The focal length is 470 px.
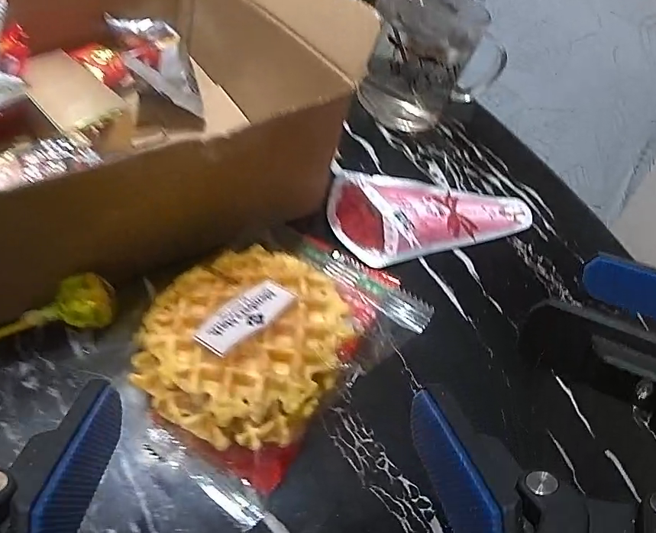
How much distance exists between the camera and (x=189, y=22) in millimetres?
343

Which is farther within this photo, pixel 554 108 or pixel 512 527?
pixel 554 108

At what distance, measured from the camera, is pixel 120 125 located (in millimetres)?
240

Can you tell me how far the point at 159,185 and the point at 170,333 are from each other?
0.061 m

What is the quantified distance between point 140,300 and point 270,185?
8.7cm

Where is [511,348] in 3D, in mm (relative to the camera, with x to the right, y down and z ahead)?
(109, 48, 259)

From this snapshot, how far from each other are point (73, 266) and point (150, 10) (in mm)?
266

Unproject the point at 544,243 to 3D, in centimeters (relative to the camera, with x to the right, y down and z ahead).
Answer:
(16.4, -1.6, 32.7)

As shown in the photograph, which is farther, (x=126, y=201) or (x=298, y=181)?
(x=298, y=181)

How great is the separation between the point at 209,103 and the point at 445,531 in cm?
31.2

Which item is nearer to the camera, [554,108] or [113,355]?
[113,355]

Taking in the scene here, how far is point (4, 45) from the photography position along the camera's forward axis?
0.755 ft

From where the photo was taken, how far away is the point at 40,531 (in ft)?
0.192

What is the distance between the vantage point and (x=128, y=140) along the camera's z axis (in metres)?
0.256

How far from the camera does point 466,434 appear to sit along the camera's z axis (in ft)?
0.309

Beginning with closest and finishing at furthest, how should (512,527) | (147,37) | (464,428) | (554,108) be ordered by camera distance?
(512,527)
(464,428)
(147,37)
(554,108)

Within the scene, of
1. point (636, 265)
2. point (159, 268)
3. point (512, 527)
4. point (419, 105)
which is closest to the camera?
point (512, 527)

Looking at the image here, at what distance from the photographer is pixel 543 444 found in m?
0.225

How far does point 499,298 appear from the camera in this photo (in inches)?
11.03

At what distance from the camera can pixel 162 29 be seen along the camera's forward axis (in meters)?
0.293

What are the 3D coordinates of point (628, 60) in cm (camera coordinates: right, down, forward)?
(47.0, -30.4, 55.8)

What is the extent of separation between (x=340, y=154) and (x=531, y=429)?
0.219 m
